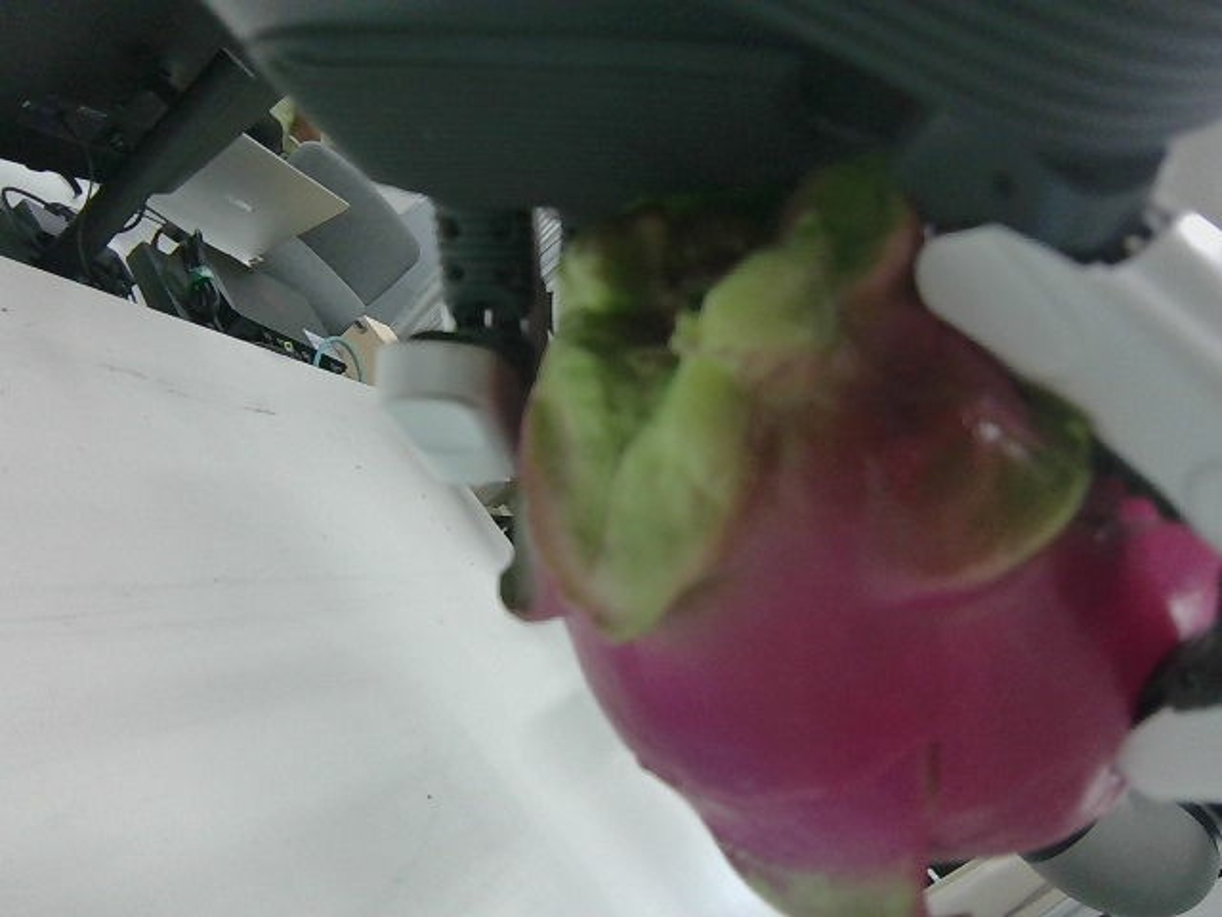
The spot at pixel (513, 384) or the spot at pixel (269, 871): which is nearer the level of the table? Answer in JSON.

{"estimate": "spot at pixel (269, 871)"}

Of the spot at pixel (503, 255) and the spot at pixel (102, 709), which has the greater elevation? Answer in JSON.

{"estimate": "spot at pixel (503, 255)"}

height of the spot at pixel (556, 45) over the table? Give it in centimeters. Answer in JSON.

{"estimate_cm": 41.0}

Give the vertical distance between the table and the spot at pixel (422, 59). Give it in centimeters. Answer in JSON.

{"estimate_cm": 40.0}

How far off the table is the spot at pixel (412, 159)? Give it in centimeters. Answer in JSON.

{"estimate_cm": 39.2}

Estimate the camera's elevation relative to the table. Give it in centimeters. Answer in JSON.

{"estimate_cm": 40.1}

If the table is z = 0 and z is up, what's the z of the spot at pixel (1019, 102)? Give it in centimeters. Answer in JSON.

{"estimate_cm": 43.2}

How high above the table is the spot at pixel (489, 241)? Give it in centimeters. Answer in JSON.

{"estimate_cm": 39.0}

